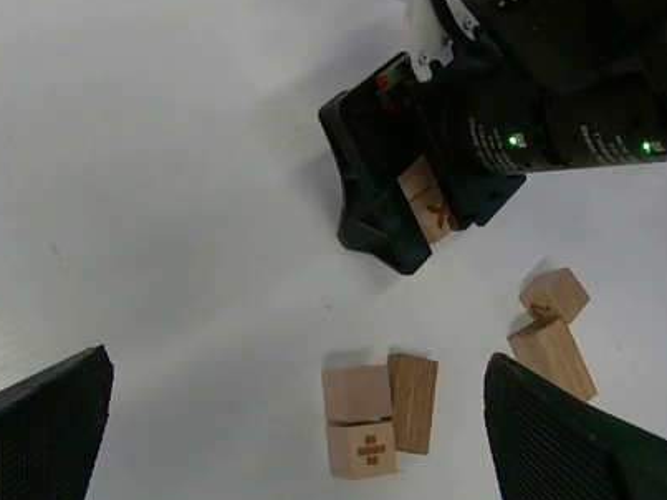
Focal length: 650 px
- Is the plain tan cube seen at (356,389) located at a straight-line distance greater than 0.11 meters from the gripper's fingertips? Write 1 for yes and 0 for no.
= 1
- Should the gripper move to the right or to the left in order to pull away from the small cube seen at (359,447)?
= left
